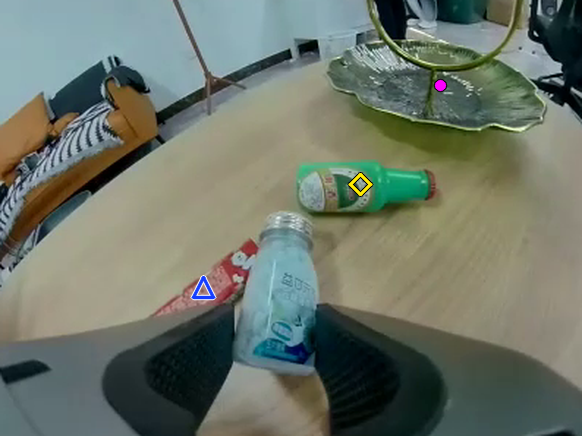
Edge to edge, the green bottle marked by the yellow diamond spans 3 cm.
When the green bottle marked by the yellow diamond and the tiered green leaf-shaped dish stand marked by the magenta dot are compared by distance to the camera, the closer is the green bottle.
